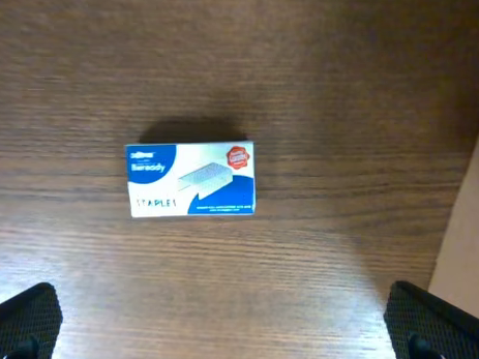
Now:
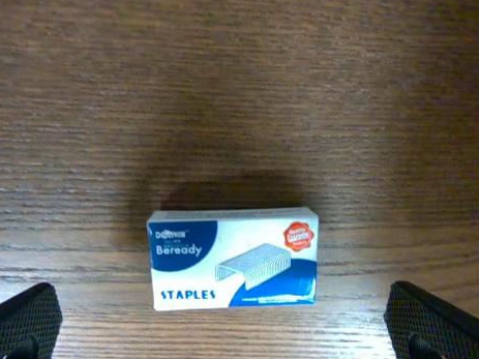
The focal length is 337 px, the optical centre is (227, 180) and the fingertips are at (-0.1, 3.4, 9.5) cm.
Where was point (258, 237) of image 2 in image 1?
[207, 157]
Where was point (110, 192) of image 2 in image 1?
[101, 129]
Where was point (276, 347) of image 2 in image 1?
[232, 257]
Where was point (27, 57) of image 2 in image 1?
[39, 26]
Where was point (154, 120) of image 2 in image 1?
[133, 73]
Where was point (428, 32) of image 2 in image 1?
[345, 0]
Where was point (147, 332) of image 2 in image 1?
[130, 242]
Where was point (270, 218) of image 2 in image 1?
[216, 143]
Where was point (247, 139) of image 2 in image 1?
[204, 87]
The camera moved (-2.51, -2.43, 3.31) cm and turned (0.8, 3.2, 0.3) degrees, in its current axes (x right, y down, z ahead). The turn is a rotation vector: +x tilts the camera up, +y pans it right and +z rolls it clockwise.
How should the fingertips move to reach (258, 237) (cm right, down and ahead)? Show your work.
In image 1: (207, 157)
Lens distortion: small
Without the rotation = (207, 157) rotated by (-0.8, -3.2, -0.3) degrees = (188, 162)
Disparity in y = 162 − 237 = -75 px
Pixels from centre = 162 − 180 = -18 px
Depth = (focal length × move down − pixels from centre × move ahead) / disparity = (337 × (-2.43) − (-18) × 3.31) / (-75) = (-818.91 − (-59.58)) / (-75) = -759.33 / (-75) = 10.1 cm
Right of the camera = (x − centre x) × depth / focal length = (258 − 227) × 10.1 / 337 = 0.9 cm
Down from the camera = (y − centre y) × depth / focal length = (237 − 180) × 10.1 / 337 = 1.7 cm
From the fingertips = (right, down, depth) − fingertips = (0.9, 1.7, 10.1) − (-0.1, 3.4, 9.5) = (1.0, -1.7, 0.6) cm
Would the fingertips close on that exact spot? maybe
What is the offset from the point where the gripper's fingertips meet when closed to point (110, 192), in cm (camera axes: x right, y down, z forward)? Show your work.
In image 1: (101, 129)
Lens distortion: small
Without the rotation = (101, 129) rotated by (-0.8, -3.2, -0.3) degrees = (79, 133)
Disparity in y = 133 − 192 = -59 px
Pixels from centre = 133 − 180 = -47 px
Depth = (focal length × move down − pixels from centre × move ahead) / disparity = (337 × (-2.43) − (-47) × 3.31) / (-59) = (-818.91 − (-155.57)) / (-59) = -663.34 / (-59) = 11.2 cm
Right of the camera = (x − centre x) × depth / focal length = (110 − 227) × 11.2 / 337 = -3.9 cm
Down from the camera = (y − centre y) × depth / focal length = (192 − 180) × 11.2 / 337 = 0.4 cm
From the fingertips = (right, down, depth) − fingertips = (-3.9, 0.4, 11.2) − (-0.1, 3.4, 9.5) = (-3.8, -3.0, 1.7) cm
Would the fingertips close on that exact spot? no
